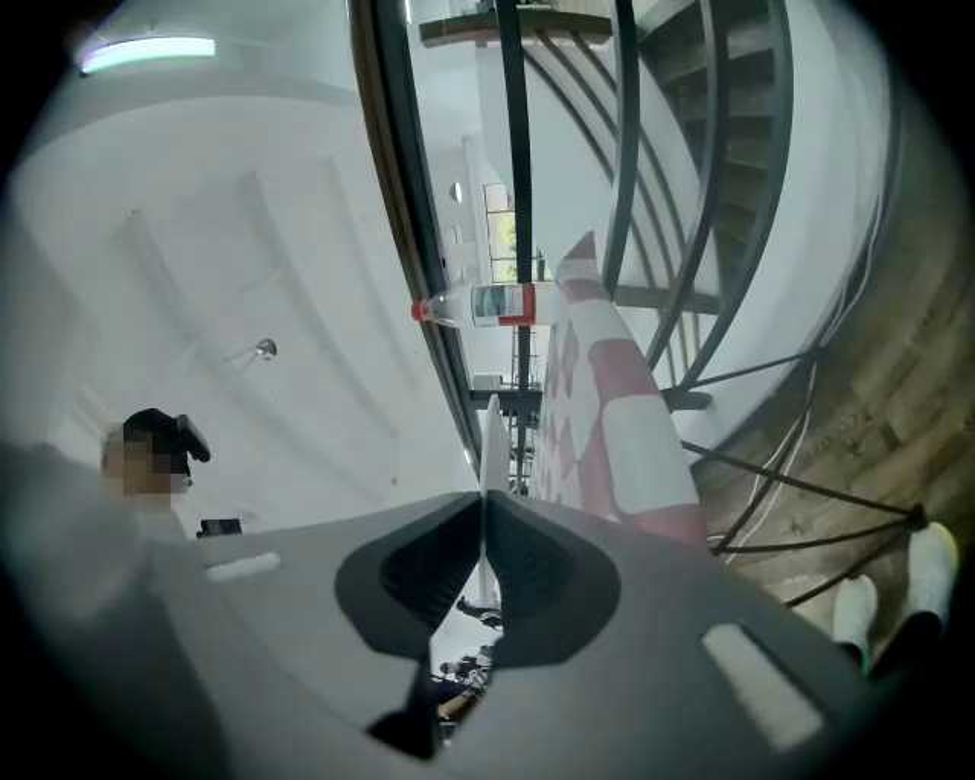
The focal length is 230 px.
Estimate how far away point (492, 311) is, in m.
0.340
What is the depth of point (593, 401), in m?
0.190
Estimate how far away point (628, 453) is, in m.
0.132
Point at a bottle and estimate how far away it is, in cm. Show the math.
Location: (482, 305)
Edges: (483, 284), (485, 324)
Span in the image = √((485 - 483)² + (324 - 284)²) = 40 px
True span ≈ 6.2 cm
Distance = focal length · true span / span in the image = 230 · 6.2 / 40 = 35.6 cm
